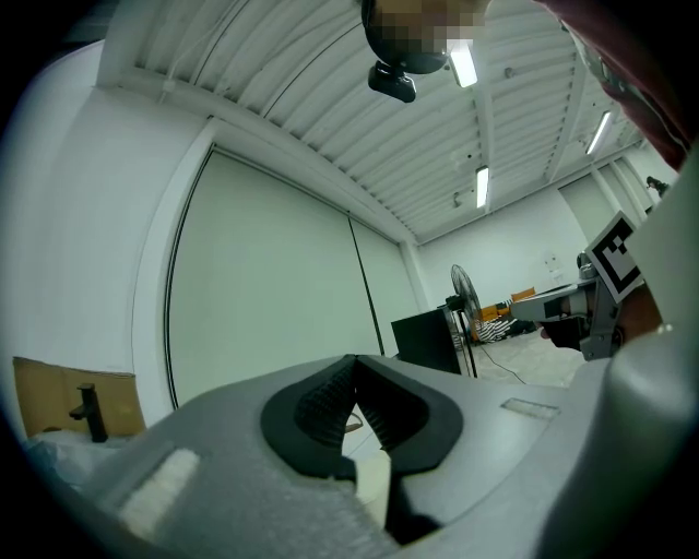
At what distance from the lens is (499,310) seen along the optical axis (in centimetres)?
280.2

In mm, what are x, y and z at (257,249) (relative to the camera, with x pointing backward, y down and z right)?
(-1031, -198, -640)

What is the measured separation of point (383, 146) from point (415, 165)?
0.599m

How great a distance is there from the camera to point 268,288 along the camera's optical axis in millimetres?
1005

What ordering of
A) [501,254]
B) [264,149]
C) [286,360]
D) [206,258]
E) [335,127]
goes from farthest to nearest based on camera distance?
[501,254]
[335,127]
[264,149]
[286,360]
[206,258]

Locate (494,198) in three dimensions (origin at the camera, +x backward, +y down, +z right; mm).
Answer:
(-2715, -1753, 3113)

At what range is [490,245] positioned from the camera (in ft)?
10.565

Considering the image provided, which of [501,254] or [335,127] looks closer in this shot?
[335,127]

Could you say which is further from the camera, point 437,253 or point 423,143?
point 437,253

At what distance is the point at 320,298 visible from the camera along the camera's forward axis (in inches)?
51.99

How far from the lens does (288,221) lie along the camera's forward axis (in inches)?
52.68

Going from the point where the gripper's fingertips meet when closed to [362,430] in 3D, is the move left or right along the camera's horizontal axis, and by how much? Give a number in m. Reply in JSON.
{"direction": "right", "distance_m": 0.066}

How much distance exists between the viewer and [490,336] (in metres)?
2.559

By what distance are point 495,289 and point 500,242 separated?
1.135 meters

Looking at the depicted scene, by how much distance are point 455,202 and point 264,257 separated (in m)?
2.895

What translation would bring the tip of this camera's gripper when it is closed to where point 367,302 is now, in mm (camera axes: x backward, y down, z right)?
(-1712, 221, 176)

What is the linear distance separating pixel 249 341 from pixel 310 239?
993 mm

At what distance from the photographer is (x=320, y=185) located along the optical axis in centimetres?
169.2

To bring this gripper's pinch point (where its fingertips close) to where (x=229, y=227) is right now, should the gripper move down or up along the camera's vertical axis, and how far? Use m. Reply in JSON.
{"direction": "up", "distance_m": 0.386}

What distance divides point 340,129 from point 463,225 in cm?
370.6

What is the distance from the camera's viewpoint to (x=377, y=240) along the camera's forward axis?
8.846 feet

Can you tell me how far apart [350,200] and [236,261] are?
161.1 cm

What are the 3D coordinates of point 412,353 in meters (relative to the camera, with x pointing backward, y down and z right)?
(-1.085, 0.537, 0.438)

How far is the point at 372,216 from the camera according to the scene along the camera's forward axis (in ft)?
8.127

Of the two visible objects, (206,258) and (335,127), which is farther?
(335,127)

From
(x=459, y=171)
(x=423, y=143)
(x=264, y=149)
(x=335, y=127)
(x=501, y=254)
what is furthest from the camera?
(x=501, y=254)

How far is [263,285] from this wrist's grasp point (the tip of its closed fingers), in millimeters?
1044
